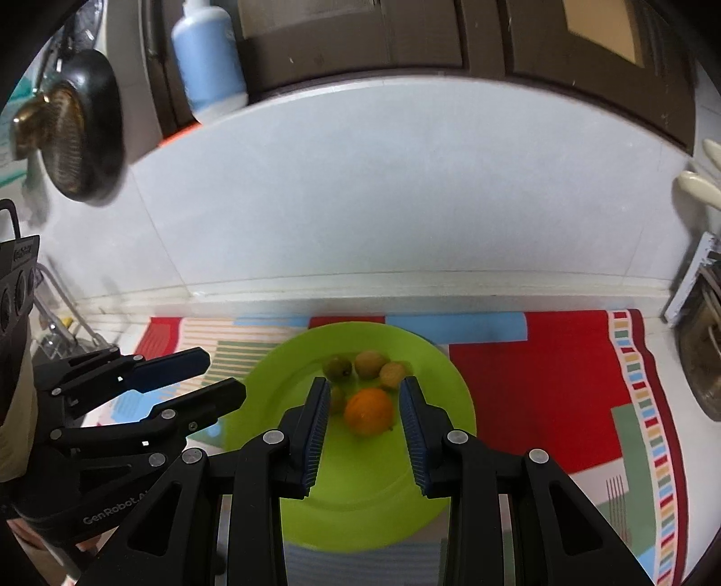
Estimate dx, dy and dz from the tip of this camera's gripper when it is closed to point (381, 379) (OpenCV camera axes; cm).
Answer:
(1.4, 2.4, 11.0)

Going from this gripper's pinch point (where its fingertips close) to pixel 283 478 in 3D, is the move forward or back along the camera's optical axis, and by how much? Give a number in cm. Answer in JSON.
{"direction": "back", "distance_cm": 6.6}

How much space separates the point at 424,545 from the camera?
0.147 meters

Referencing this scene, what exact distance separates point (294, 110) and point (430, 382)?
259 mm

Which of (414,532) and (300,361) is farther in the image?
(300,361)

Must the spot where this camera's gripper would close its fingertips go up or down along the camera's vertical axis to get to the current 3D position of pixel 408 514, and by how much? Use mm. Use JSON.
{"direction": "down", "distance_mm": 108}

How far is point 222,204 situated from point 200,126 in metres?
0.087

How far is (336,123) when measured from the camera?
182 mm

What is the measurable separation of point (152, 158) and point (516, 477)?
367 millimetres

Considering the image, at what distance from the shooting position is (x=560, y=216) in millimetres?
208

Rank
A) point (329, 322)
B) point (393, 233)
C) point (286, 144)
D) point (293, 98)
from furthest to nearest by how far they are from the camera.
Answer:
point (329, 322), point (393, 233), point (286, 144), point (293, 98)

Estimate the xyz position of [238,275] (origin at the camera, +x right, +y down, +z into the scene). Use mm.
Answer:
(-151, -42, 306)

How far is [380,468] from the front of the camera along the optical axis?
0.196 m

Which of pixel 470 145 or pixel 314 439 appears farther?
pixel 470 145

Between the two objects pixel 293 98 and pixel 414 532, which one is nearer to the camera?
pixel 414 532

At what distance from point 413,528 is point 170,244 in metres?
0.386

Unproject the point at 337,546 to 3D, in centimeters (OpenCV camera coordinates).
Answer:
(-1.9, 16.6, 14.2)

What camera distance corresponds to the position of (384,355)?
0.860 feet

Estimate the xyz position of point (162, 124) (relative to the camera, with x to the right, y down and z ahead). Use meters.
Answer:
(-0.258, -0.237, 0.222)

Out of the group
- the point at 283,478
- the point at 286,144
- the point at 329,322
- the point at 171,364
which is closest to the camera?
the point at 283,478

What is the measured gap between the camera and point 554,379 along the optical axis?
0.735 ft

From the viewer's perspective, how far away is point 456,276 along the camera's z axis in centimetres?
27.5

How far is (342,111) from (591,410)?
0.349m

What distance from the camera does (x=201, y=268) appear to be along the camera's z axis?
30.4 cm

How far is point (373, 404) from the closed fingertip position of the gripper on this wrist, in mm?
82

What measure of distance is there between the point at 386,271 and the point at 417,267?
3.2cm

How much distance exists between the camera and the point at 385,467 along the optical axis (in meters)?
0.195
